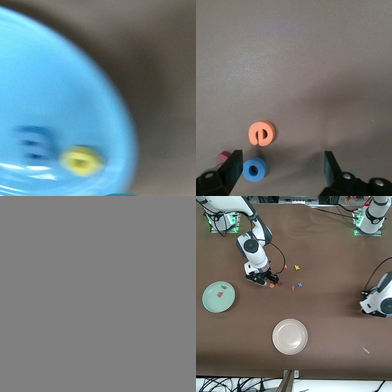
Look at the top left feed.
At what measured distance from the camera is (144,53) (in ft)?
0.606

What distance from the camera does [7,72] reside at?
205mm

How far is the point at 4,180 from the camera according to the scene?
262mm

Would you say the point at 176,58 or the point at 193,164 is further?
the point at 193,164

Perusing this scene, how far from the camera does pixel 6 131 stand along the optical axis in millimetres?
233

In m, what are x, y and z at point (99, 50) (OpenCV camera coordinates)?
(0.001, -0.030, 0.189)

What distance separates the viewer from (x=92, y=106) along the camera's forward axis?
203mm

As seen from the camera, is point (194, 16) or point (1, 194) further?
point (1, 194)

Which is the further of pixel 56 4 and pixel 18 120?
pixel 18 120

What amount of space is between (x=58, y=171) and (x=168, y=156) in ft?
0.301

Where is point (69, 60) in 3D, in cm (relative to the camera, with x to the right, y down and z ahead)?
(-1.7, -2.3, 18.5)

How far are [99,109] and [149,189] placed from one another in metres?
0.097

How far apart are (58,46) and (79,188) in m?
0.127

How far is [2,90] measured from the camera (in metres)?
0.214

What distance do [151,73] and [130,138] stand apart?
58 millimetres

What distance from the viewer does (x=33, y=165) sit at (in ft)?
0.811

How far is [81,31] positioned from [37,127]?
8.4 centimetres

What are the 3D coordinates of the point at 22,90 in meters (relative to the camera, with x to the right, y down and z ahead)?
(-0.052, -0.005, 0.210)

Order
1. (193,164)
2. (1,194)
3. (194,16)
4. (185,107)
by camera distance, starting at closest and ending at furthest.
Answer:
(194,16) → (185,107) → (193,164) → (1,194)

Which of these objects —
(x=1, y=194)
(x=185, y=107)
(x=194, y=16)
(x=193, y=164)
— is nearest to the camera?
(x=194, y=16)

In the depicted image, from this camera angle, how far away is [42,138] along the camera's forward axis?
23.0 cm

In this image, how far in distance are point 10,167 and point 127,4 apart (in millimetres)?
166

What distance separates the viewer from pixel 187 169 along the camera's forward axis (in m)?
0.230
